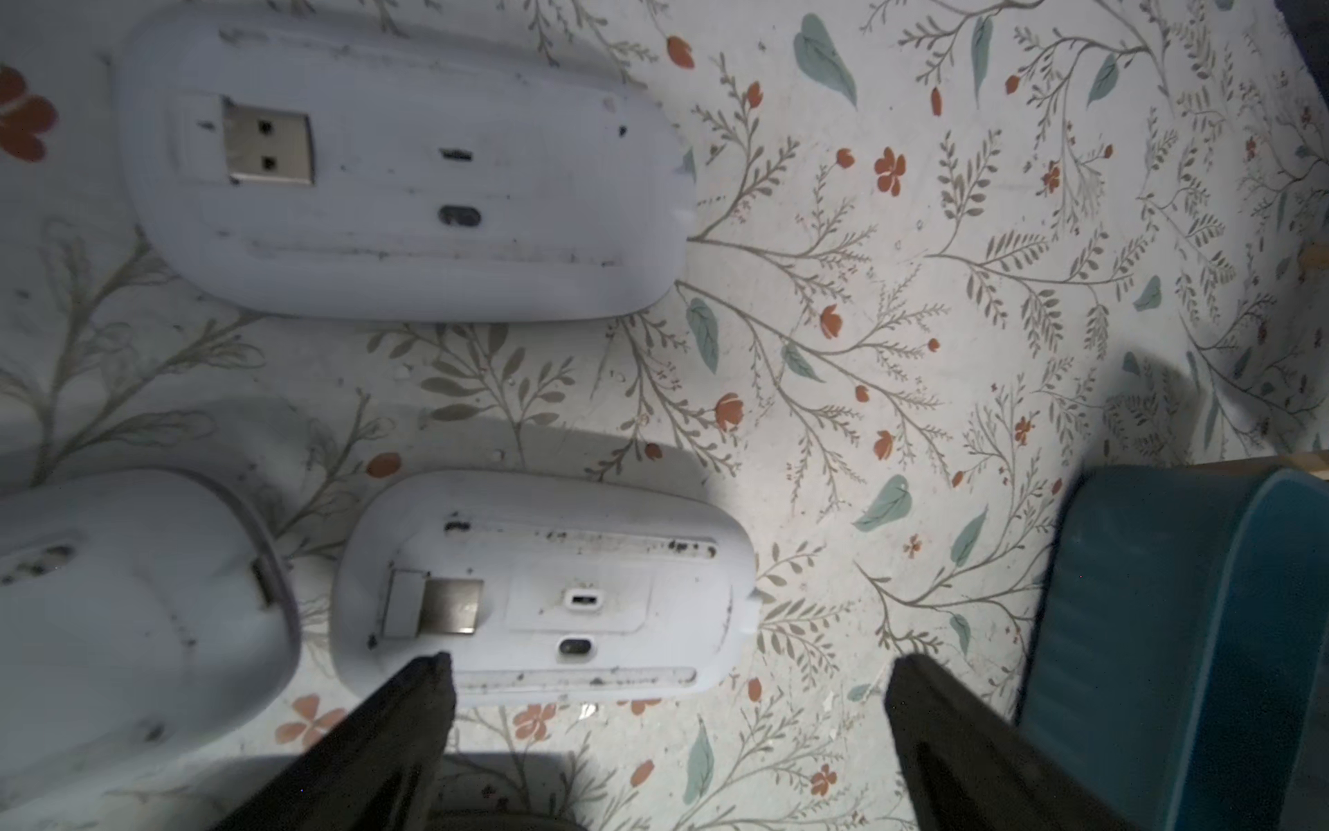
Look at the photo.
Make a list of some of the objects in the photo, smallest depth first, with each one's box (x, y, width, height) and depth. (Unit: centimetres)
1. white computer mouse: [114, 5, 581, 317]; 8.6 cm
2. white computer mouse: [330, 471, 431, 235]; 11.5 cm

